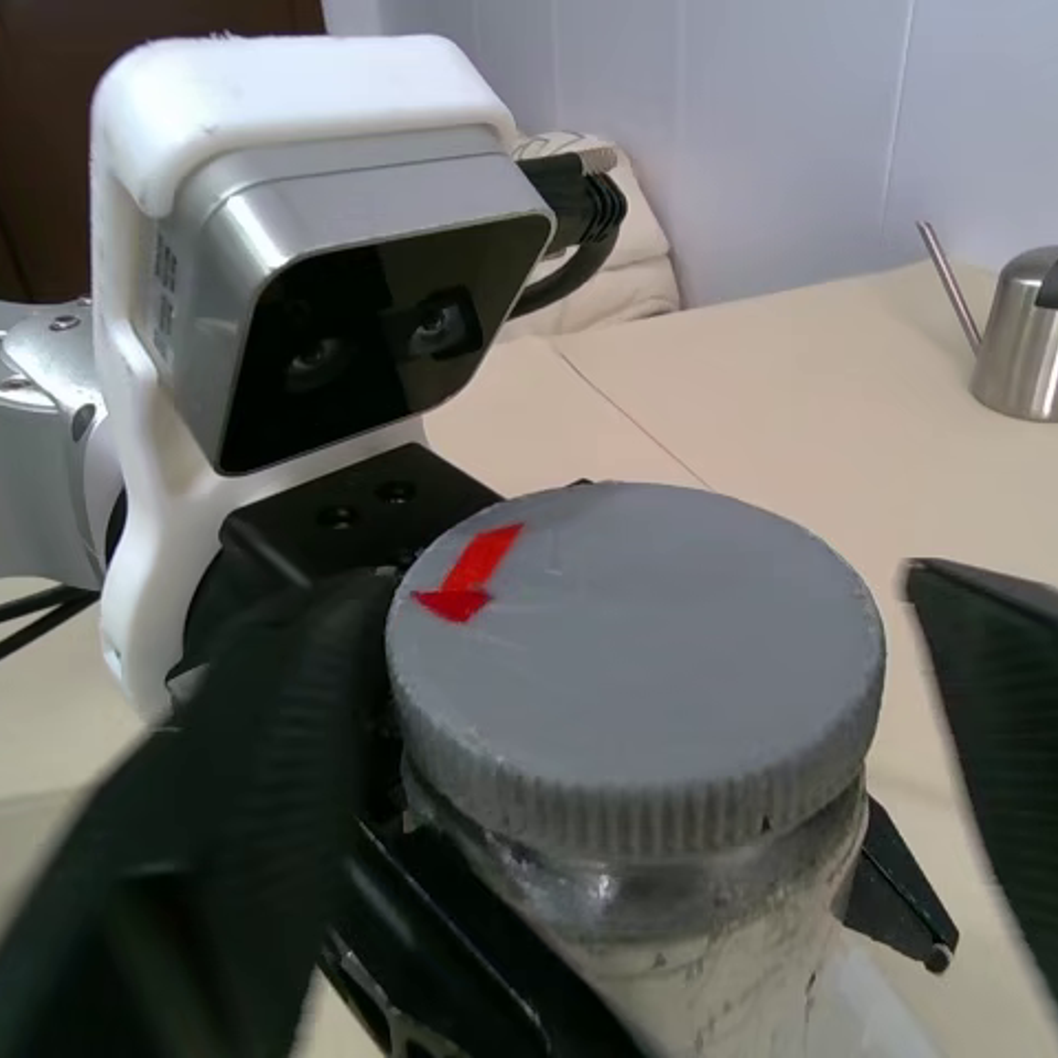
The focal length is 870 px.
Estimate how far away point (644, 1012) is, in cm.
8.1
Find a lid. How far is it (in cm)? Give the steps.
Location: (638, 666)
Endpoints: (391, 671), (882, 671)
Span in the image = 882 - 391 = 491 px
Real span: about 4.5 cm
Depth = focal length * real span / span in the image = 870 * 4.5 / 491 = 8.0 cm
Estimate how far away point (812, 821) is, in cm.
7.6
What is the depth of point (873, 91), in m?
0.753
